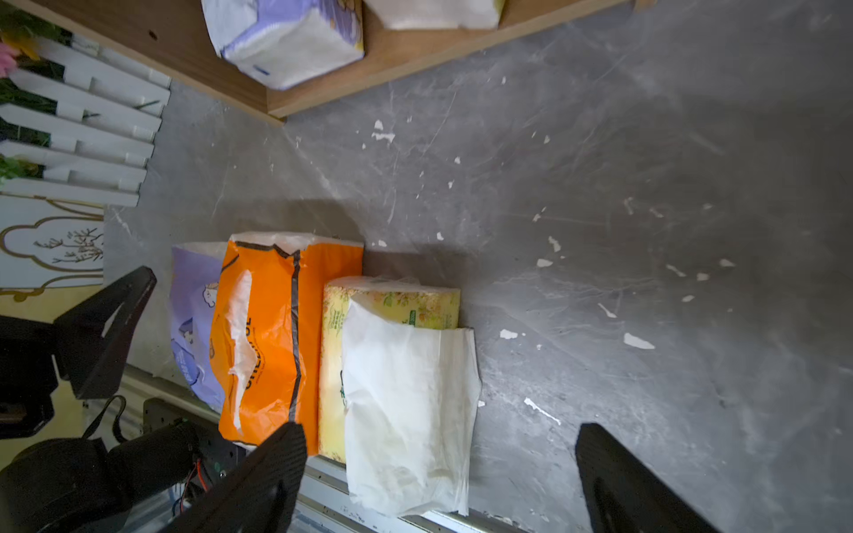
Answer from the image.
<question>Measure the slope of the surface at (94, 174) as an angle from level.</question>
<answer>90°</answer>
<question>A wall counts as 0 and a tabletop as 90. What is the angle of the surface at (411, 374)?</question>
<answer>64°</answer>
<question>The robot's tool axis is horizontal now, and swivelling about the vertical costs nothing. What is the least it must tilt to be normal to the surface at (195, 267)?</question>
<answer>78°</answer>
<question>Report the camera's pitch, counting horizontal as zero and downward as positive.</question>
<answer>65°</answer>
